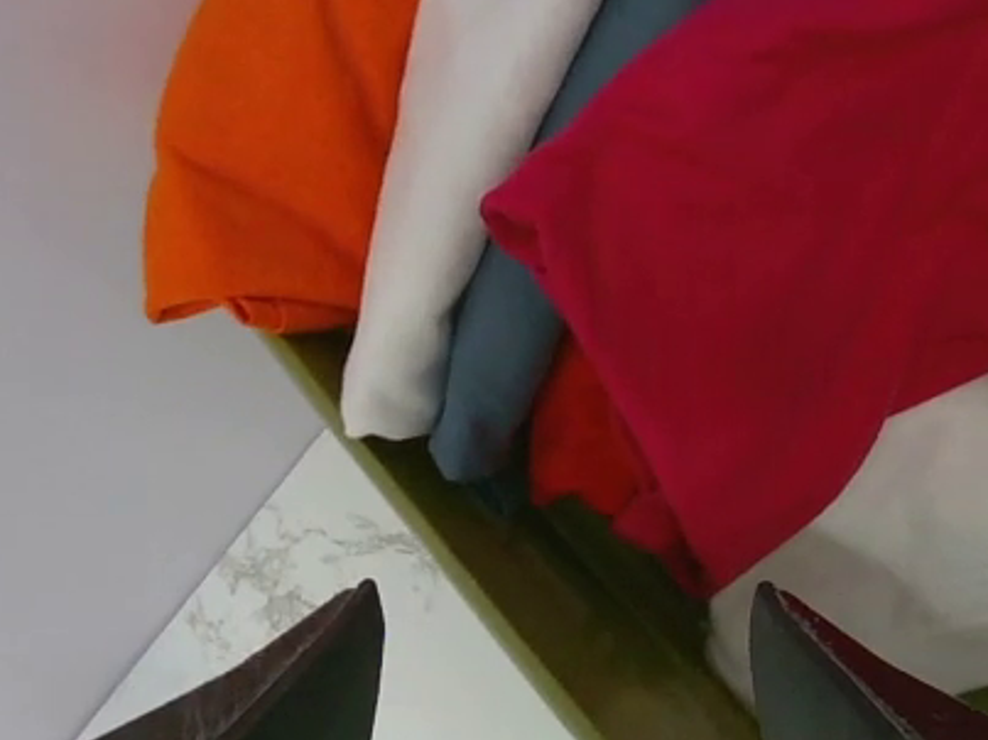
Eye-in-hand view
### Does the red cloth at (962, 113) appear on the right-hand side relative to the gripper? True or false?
True.

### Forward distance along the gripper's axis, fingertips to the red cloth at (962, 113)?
16.7 centimeters.

